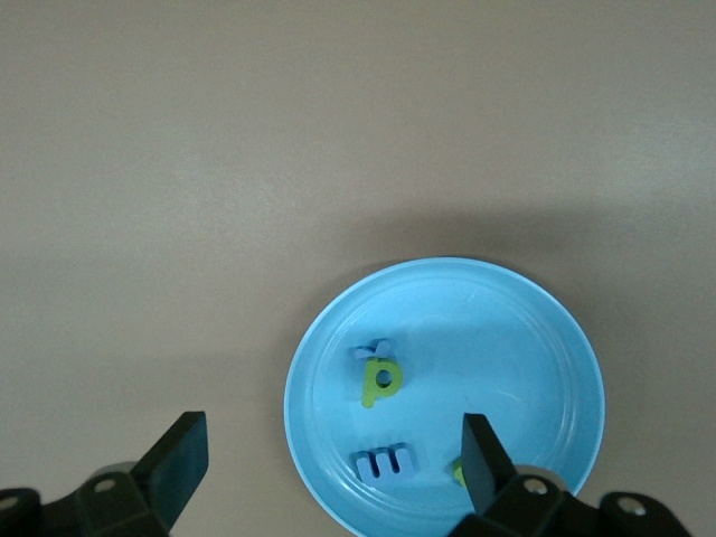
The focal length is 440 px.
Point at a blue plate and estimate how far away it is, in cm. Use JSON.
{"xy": [478, 340], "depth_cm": 28.7}
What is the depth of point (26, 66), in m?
0.284
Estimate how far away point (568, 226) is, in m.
0.279
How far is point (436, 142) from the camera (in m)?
0.277
